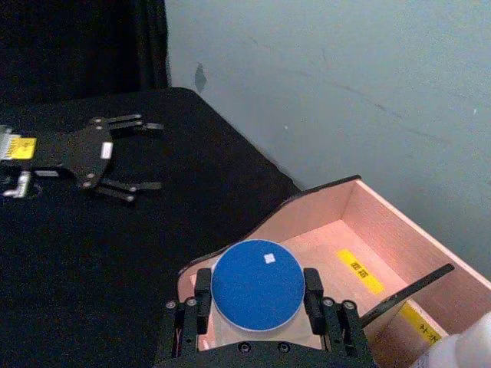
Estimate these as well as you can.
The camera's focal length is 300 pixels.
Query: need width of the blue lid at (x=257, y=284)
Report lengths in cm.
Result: 4.7
